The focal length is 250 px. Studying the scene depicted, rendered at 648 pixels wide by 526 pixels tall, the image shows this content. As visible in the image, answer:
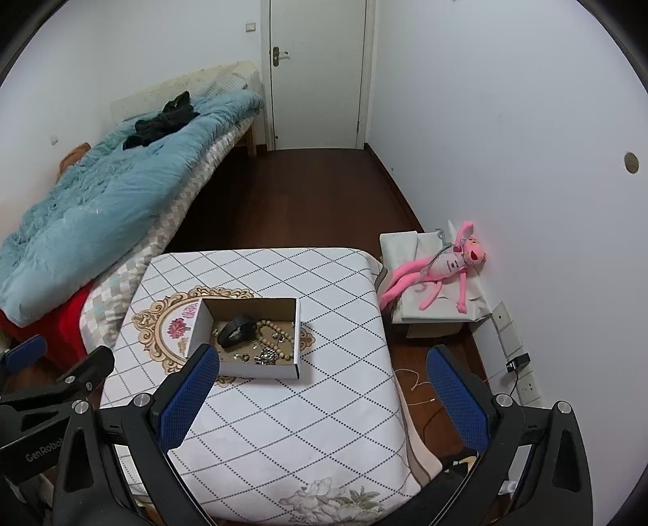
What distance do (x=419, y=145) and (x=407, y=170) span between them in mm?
236

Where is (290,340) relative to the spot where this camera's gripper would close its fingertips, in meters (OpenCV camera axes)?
(-0.057, 0.079, 0.297)

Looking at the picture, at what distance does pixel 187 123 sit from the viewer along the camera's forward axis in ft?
3.764

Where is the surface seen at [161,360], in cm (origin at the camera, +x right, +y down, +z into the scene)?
(-30.7, 16.4, 38.6)

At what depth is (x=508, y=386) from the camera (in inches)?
22.86

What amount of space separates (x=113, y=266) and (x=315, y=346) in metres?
0.575

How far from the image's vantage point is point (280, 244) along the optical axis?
4.158ft

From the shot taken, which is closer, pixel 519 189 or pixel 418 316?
pixel 519 189

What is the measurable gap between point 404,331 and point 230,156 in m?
2.150

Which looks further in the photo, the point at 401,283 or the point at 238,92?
the point at 238,92

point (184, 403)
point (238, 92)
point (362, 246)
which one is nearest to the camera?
point (184, 403)

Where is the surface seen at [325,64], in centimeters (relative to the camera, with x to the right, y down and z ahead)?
(2.9, -175.8, 154.3)

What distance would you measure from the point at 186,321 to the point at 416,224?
4.021ft

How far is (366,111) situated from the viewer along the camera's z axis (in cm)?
189.6

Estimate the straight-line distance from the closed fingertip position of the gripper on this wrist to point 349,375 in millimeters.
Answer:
296

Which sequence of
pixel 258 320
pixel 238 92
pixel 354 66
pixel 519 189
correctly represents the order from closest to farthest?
pixel 258 320 → pixel 519 189 → pixel 238 92 → pixel 354 66

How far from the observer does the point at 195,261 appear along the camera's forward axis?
558 millimetres

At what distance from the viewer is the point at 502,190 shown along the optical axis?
1.972 feet

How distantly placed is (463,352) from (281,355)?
78.9 centimetres

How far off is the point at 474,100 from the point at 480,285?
686mm

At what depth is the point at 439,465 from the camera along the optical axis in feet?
0.953

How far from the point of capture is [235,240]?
4.199 feet

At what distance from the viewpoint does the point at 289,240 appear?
129.0 centimetres

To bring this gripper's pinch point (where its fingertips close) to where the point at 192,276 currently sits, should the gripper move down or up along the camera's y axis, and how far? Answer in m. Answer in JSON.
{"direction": "up", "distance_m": 0.031}

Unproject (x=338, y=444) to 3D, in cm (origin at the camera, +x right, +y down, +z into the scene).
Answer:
(2.5, 25.6, 31.3)

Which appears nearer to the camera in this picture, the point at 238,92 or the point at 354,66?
the point at 238,92

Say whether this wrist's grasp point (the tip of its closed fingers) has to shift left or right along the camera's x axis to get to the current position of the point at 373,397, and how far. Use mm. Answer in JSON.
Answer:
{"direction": "right", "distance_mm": 82}
